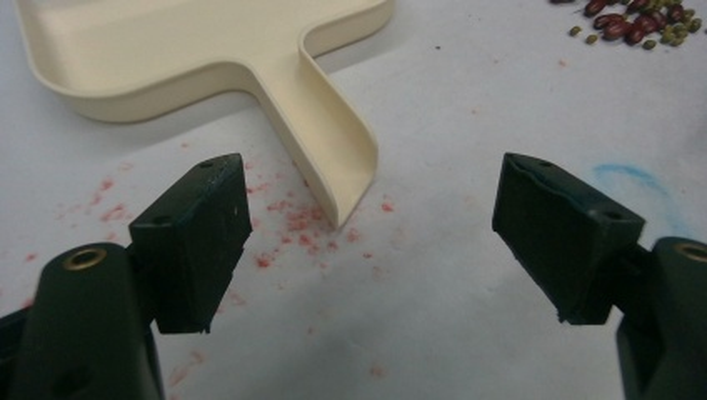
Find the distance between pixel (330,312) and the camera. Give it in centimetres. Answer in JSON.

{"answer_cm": 12.4}

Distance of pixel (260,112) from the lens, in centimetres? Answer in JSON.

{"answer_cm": 16.3}

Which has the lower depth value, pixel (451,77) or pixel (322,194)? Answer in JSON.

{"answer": "pixel (322,194)"}

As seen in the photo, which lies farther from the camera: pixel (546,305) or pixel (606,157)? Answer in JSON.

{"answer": "pixel (606,157)"}

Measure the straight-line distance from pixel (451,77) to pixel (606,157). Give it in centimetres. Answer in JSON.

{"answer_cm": 7.8}

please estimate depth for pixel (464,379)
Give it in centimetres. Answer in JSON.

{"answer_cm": 11.5}

